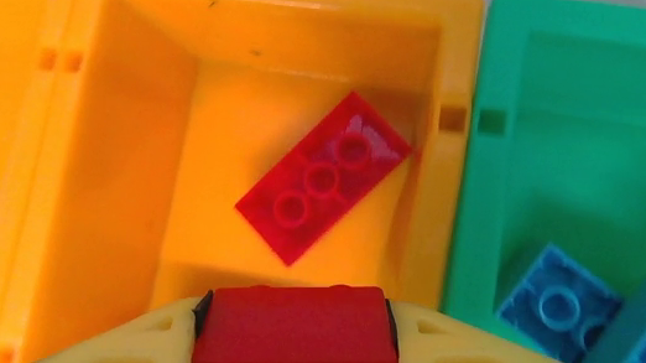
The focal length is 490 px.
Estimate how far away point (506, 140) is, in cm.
12.2
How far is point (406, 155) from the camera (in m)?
0.19
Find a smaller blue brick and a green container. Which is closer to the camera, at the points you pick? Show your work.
Smaller blue brick: pixel (555, 300), depth: about 16.5 cm
Green container: pixel (579, 159), depth: about 18.8 cm
Compare the depths: 16.5 < 18.8
Closer to the camera: smaller blue brick
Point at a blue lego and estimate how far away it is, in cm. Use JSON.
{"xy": [639, 362], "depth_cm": 14.1}
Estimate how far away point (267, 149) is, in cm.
21.1
